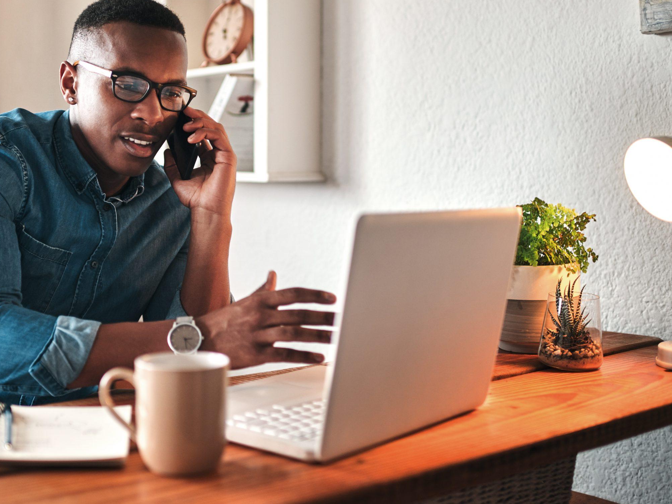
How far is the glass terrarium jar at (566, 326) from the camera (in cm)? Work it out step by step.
Edge pixels: (570, 281), (570, 370)
Actual size ~ 13.0 cm
Apparent size = 370 - 281 = 89 px
Focal length ~ 760 px
Depth = focal length * actual size / apparent size = 760 * 13.0 / 89 = 111.0 cm
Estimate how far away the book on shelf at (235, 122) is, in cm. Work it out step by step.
Edge pixels: (238, 74), (237, 170)
Actual size ~ 25.9 cm
Apparent size = sqrt((238 - 237)**2 + (170 - 74)**2) = 96 px
Depth = focal length * actual size / apparent size = 760 * 25.9 / 96 = 205.0 cm
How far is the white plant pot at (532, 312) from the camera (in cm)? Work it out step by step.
Edge pixels: (536, 265), (536, 353)
Actual size ~ 14.4 cm
Apparent size = 353 - 265 = 88 px
Depth = focal length * actual size / apparent size = 760 * 14.4 / 88 = 124.4 cm
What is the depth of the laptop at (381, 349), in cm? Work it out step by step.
Edge pixels: (227, 390), (487, 390)
Actual size ~ 25.3 cm
Apparent size = 487 - 227 = 260 px
Depth = focal length * actual size / apparent size = 760 * 25.3 / 260 = 74.0 cm
